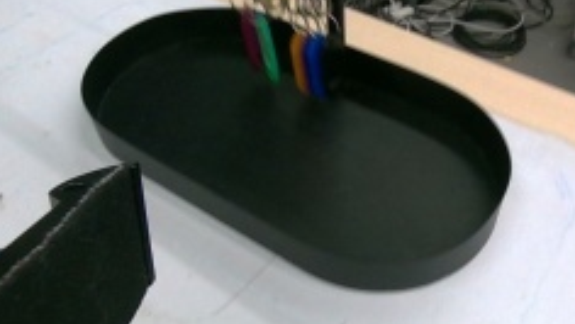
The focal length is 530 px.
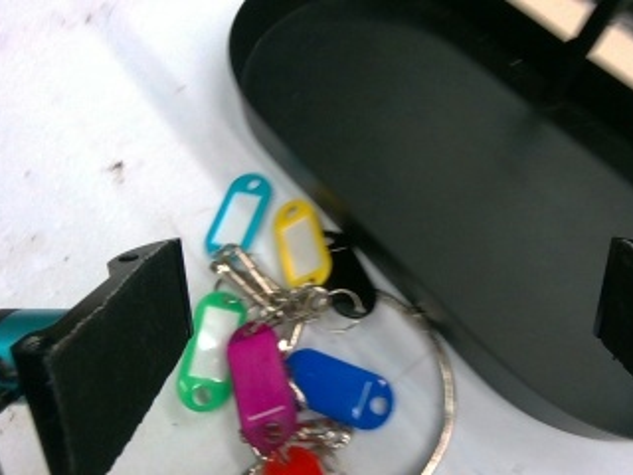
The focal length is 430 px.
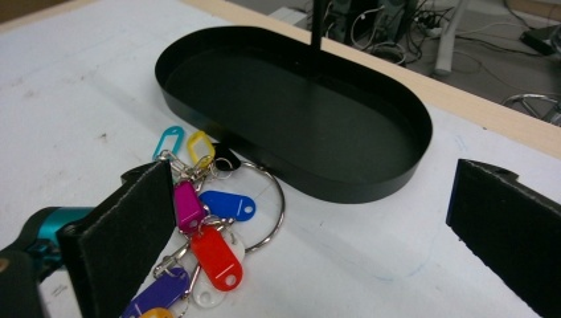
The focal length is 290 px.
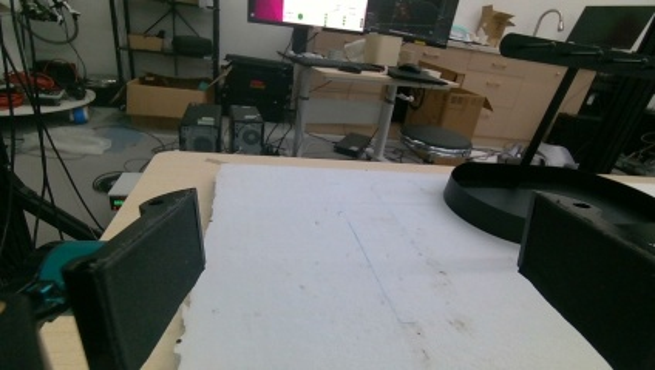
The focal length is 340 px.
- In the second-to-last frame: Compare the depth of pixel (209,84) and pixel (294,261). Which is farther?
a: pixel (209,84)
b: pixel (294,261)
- a
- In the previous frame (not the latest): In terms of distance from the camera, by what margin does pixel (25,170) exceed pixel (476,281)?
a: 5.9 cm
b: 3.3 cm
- a
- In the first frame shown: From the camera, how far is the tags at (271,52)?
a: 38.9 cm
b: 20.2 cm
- a
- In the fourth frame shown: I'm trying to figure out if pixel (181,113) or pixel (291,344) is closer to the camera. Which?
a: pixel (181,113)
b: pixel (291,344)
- b
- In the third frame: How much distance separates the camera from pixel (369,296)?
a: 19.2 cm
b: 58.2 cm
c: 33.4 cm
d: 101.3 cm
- a
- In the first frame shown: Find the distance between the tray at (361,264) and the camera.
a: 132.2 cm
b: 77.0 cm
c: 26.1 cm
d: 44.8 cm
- c
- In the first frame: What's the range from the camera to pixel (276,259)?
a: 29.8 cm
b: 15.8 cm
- a
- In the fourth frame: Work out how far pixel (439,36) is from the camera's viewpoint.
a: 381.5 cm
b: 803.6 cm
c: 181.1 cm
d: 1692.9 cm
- c
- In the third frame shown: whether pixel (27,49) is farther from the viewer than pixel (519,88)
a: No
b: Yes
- a
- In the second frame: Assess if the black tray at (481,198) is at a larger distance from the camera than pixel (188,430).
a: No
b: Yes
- b
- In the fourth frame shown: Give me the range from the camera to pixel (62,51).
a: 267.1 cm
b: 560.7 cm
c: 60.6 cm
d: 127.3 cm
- a
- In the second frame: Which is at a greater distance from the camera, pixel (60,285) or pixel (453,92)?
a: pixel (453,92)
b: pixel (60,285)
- a
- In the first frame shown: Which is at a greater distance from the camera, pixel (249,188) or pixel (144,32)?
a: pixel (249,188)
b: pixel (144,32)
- b
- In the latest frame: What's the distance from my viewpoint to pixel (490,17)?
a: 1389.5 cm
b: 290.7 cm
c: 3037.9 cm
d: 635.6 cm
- b
